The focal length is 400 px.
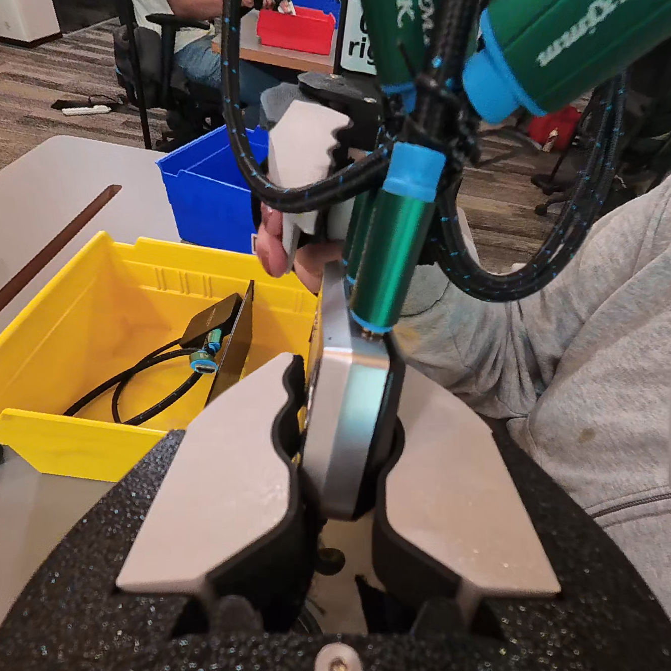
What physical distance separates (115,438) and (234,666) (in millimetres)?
251

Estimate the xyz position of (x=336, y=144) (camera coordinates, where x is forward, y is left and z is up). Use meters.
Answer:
(0.159, 0.000, 0.068)

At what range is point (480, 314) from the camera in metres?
0.374

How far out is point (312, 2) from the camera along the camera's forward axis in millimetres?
2144

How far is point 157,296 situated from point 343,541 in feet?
0.999

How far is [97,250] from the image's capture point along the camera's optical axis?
379 millimetres

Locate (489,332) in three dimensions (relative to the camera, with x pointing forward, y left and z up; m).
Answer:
(0.385, -0.145, 0.000)

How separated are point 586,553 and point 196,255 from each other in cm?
39.7

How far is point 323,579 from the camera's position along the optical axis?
0.280 metres

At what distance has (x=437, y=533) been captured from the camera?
0.067 m

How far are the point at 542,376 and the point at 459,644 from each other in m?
0.393

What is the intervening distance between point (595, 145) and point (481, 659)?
9.5 cm

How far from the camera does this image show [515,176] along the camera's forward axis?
10.366 ft

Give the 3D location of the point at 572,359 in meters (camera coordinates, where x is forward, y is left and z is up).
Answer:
(0.350, -0.205, -0.023)

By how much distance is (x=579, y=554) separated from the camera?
6.3 centimetres

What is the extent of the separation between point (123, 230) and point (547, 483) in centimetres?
63.6

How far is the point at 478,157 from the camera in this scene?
7.9cm

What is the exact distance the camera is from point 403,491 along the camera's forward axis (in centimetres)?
7.5
